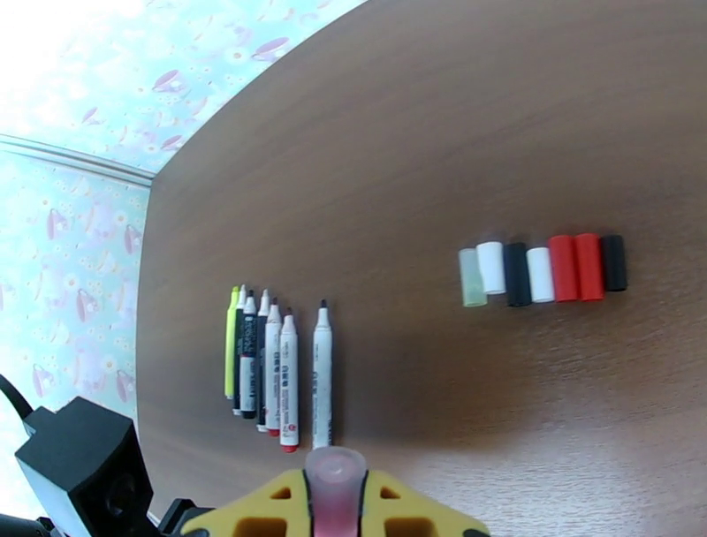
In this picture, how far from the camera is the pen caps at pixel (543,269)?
19.7 centimetres
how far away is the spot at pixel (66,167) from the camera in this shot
59.2 centimetres
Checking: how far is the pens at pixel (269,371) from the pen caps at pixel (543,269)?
24.9 centimetres
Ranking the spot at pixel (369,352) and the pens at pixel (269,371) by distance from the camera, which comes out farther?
the pens at pixel (269,371)
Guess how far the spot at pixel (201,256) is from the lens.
49.0 centimetres
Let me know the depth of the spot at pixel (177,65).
45.8 centimetres
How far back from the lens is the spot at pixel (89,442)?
9.1 centimetres
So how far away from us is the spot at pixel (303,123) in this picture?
38.3 centimetres
